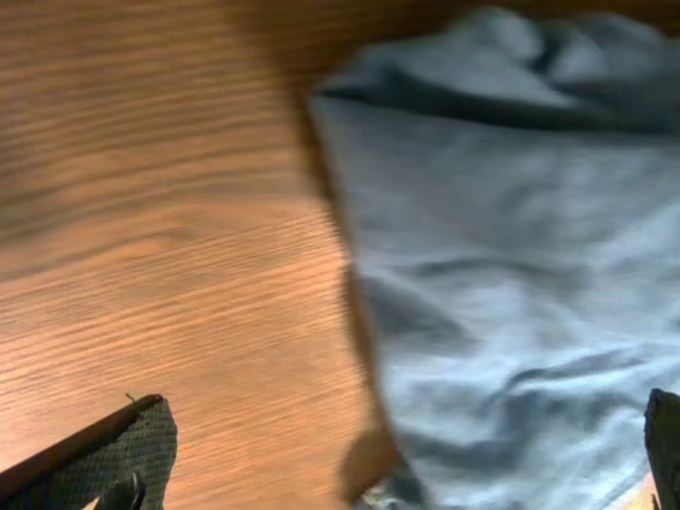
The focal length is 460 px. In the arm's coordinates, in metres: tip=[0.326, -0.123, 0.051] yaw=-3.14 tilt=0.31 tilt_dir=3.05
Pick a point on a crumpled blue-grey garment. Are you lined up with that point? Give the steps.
Crumpled blue-grey garment: pixel (553, 284)
Where the gripper would land: (334, 280)
Offset right in the image ≈ 0.064 m
Offset up in the image ≈ 0.002 m
Image right, in the arm's axes = (cos(yaw), sin(yaw)) = (cos(-3.14), sin(-3.14)) = (-1.000, -0.002)
Image up, in the arm's axes = (-sin(yaw), cos(yaw)) = (0.002, -1.000)
Move = offset right × image right + offset up × image up = 0.064 × (-1.000, -0.002) + 0.002 × (0.002, -1.000) = (-0.064, -0.002) m
Goal = tip + move = (0.326, -0.123) + (-0.064, -0.002) = (0.262, -0.125) m
Distance to move = √((-0.064)² + (-0.002)²) = 0.064 m
Lined up (within 0.02 m)? 0.064 ≥ 0.02, so no
